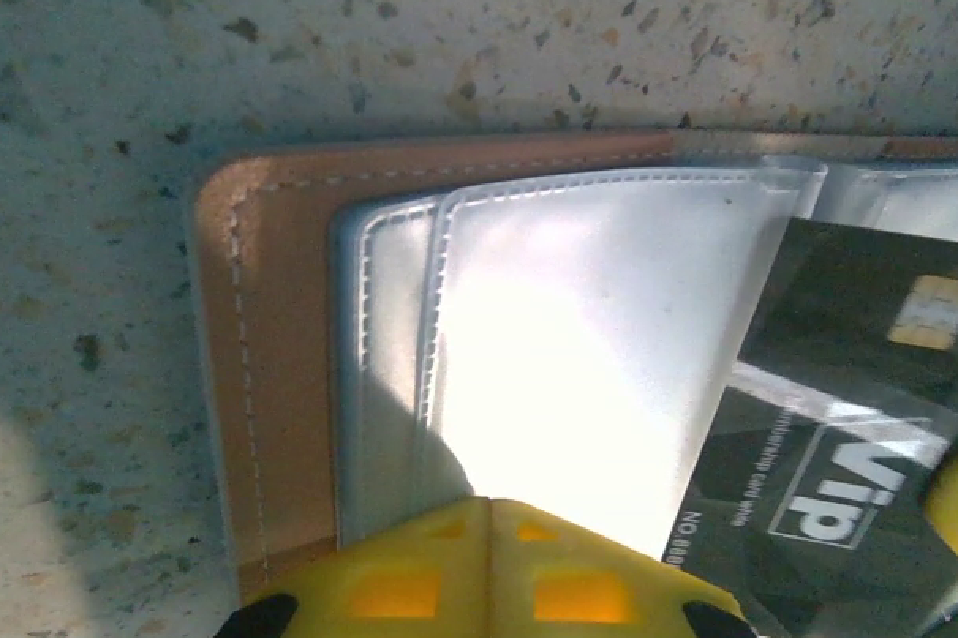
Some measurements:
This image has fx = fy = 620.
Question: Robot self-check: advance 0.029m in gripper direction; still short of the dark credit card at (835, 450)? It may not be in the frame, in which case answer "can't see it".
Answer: No

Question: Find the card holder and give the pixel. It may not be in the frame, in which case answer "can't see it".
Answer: (282, 387)

